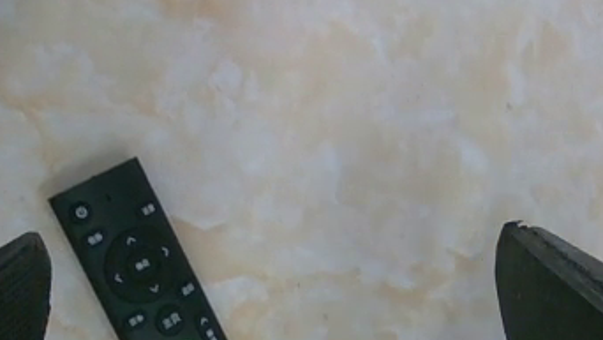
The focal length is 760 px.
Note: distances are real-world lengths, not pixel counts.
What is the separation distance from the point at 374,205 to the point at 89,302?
14.6 centimetres

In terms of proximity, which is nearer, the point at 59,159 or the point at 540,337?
the point at 540,337

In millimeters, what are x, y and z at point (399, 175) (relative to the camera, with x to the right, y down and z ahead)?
(49, 2, 386)

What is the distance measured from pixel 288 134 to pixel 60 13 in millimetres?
115

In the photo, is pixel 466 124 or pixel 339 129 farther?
pixel 466 124

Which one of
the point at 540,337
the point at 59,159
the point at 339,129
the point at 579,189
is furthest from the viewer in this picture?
the point at 579,189

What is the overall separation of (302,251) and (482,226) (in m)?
0.111

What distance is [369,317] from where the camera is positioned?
369mm

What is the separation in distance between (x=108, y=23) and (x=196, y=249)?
0.339 feet

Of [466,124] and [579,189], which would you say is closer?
[466,124]

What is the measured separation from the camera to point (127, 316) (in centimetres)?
29.7

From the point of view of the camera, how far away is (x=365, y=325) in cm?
36.7

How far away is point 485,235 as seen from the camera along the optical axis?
411mm

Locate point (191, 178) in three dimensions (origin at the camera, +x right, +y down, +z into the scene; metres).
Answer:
(-0.048, 0.004, 0.331)

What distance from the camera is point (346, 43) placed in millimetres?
380

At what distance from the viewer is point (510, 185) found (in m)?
0.424

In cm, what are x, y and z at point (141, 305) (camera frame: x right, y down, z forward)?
(-6.3, 5.3, 30.1)

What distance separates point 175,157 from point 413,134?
13.1cm

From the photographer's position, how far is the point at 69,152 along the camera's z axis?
30.6 centimetres

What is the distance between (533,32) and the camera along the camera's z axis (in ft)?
1.467

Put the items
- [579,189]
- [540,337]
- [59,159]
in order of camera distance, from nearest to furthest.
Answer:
1. [540,337]
2. [59,159]
3. [579,189]

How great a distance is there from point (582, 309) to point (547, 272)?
14 millimetres

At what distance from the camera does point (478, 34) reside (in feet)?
1.392
